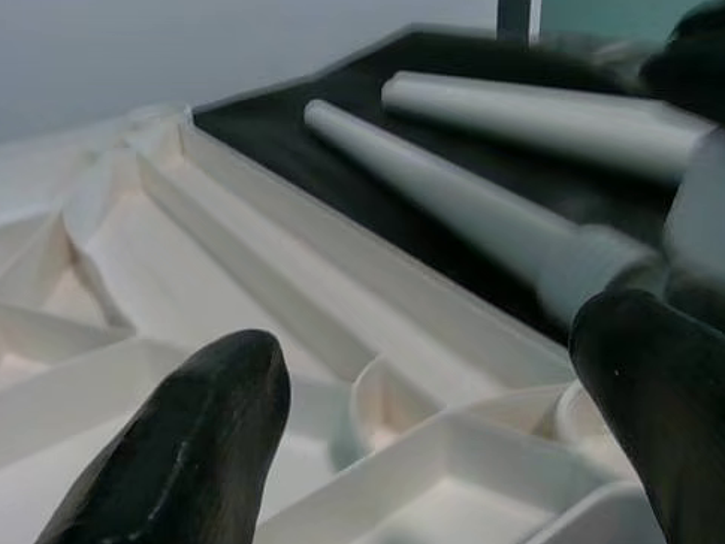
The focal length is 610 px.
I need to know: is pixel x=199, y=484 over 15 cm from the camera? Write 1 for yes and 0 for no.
0
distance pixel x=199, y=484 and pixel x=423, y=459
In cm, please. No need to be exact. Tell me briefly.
I'd say 15 cm.
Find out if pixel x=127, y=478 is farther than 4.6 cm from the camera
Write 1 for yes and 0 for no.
1
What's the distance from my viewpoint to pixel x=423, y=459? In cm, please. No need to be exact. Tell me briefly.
Depth: 20 cm.
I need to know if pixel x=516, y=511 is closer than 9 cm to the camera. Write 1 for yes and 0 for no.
0
